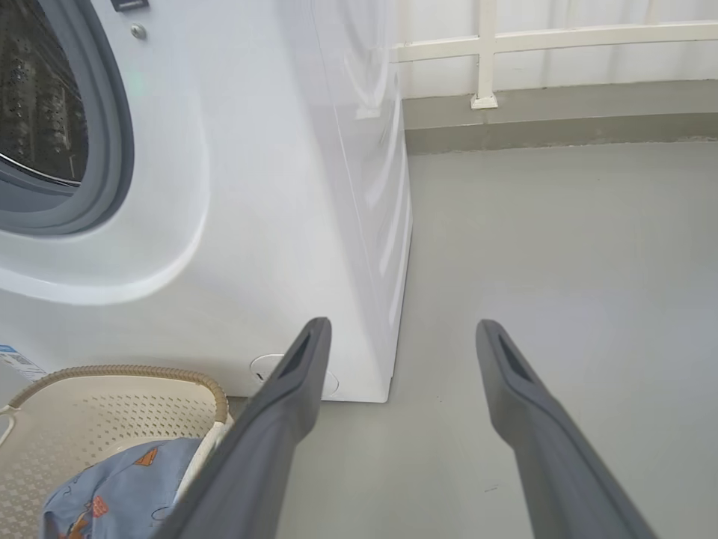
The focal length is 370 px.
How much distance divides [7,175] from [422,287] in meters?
0.53

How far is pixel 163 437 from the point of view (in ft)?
1.62

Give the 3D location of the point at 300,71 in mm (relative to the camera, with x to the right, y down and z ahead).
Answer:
(-32, -108, 201)

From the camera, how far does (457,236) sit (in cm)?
68.0

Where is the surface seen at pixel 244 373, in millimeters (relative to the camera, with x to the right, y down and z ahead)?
(-135, 124, 449)

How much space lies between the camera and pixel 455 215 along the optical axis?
72.5cm

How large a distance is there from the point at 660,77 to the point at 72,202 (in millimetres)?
1204

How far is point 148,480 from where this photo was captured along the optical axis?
0.36m

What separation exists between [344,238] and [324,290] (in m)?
0.06

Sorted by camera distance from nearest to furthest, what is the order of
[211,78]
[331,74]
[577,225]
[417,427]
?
[211,78] → [331,74] → [417,427] → [577,225]

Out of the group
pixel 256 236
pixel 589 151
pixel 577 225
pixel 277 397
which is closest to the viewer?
pixel 277 397

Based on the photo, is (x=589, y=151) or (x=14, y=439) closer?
(x=14, y=439)

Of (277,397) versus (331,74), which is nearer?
(277,397)

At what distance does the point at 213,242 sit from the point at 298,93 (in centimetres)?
14.4

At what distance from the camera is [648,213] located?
61.9cm

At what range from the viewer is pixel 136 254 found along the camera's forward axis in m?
0.35

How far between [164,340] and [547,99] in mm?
965

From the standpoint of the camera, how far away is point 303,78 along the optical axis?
205mm

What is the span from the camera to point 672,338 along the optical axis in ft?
1.47

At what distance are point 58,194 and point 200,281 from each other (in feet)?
0.57

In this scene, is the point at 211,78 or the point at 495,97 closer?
the point at 211,78

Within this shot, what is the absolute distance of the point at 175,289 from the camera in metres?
0.35

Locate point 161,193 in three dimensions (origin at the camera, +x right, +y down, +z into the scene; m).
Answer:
(-0.155, -0.060, 0.300)
